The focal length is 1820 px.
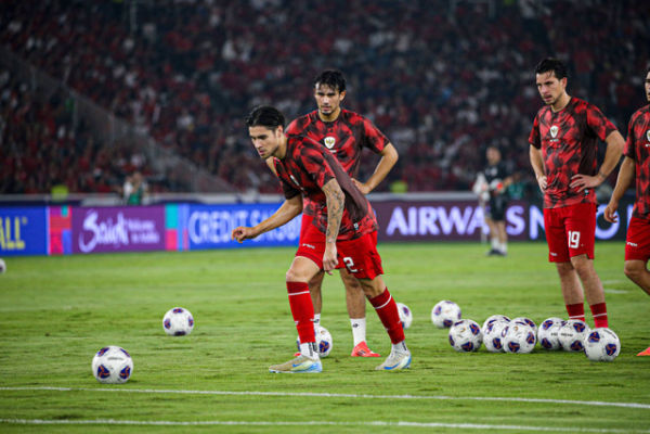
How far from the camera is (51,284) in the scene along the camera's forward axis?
35.4 metres

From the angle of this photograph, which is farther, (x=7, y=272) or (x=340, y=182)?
(x=7, y=272)

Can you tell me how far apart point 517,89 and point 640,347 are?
179 ft

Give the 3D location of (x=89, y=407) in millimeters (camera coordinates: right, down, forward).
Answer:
(-1648, 1330, 12750)

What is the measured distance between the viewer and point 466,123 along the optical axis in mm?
70250

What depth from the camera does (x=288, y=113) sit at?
7025cm

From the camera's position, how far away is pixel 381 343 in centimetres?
1956

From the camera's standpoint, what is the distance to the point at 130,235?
53.5 m

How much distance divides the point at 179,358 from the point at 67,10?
53212mm

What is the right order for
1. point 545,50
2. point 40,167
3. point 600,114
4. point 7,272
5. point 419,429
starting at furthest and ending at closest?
point 545,50 → point 40,167 → point 7,272 → point 600,114 → point 419,429

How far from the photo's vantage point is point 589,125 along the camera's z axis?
17844 millimetres

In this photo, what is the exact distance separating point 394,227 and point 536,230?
4.78 meters

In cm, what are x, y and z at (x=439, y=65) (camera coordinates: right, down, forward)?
(462, -611, 7375)

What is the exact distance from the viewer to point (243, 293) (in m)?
31.5

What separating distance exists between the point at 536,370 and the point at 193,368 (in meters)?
3.09

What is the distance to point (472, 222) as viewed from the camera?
58.0 m

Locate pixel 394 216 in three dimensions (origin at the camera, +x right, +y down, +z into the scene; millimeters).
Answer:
(2236, -17, 58344)

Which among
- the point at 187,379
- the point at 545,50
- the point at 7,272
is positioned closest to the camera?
the point at 187,379

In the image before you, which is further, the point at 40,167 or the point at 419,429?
the point at 40,167

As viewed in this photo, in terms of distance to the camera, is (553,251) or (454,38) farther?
(454,38)

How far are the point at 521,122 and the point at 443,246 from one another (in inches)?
608

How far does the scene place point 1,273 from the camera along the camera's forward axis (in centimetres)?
4069

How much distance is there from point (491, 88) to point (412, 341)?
53320mm
